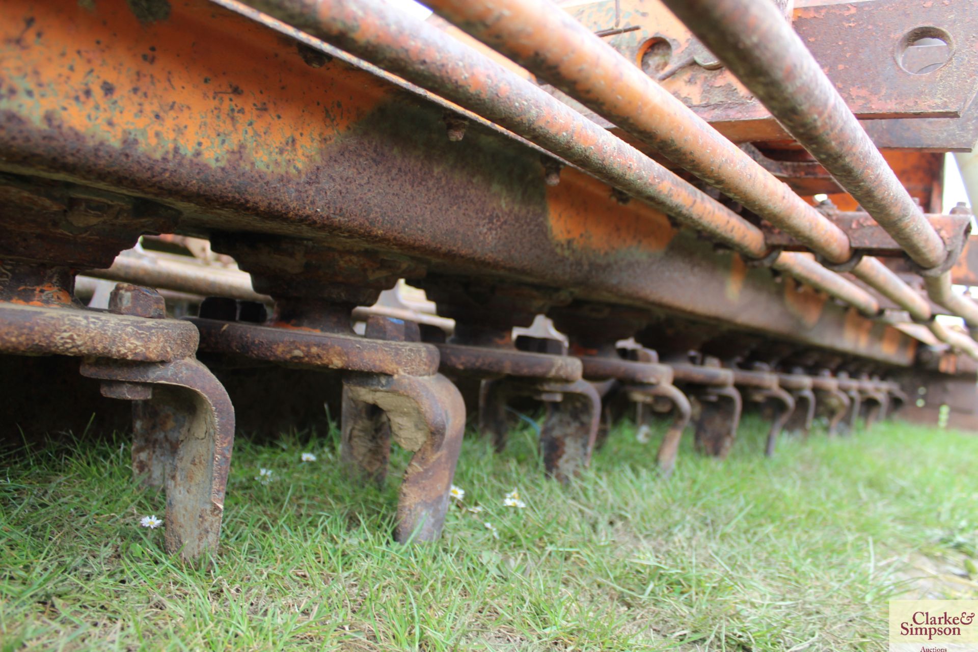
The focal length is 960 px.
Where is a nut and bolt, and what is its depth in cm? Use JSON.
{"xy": [133, 308], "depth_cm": 58.1}
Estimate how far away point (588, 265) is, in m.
0.794
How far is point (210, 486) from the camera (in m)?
0.604
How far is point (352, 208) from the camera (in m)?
0.601
